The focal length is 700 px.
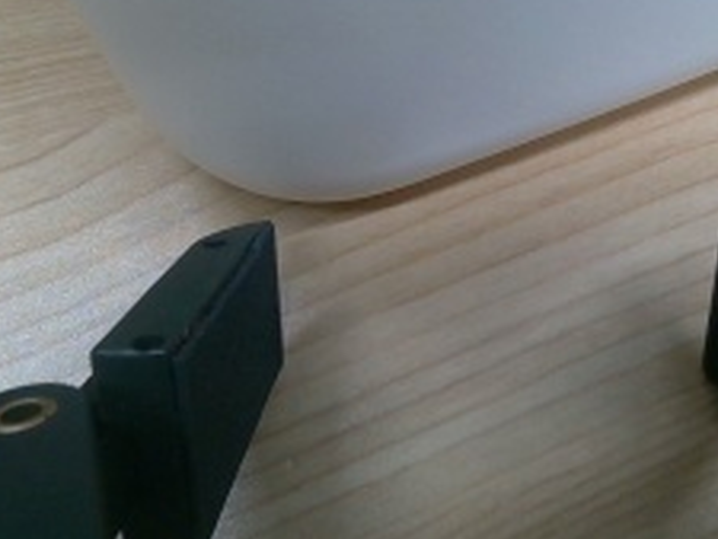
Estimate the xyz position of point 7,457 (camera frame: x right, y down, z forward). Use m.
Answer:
(-0.029, 0.015, 0.061)

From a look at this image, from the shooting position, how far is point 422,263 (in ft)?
0.376

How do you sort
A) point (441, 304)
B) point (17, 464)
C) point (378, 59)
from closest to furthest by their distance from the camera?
point (17, 464) < point (378, 59) < point (441, 304)

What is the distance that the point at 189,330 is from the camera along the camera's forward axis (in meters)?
0.069

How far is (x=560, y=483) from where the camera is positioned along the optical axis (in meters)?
0.097

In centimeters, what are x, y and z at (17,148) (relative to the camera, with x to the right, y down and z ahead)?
(-6.2, -2.2, 13.1)

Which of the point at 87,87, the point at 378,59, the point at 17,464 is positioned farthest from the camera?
the point at 87,87

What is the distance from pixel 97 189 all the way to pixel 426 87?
0.065 meters

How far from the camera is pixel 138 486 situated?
7.0cm

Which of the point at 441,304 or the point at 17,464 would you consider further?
the point at 441,304

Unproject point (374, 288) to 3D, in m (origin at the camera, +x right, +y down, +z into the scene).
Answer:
(0.003, 0.003, 0.113)

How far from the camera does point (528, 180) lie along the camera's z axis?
120mm

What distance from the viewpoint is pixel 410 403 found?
0.105 metres

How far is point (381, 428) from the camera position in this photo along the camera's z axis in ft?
0.339

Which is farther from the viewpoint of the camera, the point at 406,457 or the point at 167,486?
the point at 406,457

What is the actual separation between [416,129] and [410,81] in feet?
0.035

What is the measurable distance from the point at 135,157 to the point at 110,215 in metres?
0.012

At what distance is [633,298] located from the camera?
0.109m

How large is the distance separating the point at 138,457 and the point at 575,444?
0.061 metres

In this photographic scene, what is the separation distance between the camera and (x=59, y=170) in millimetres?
128

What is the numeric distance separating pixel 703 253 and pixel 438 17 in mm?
63

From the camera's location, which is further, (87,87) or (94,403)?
(87,87)
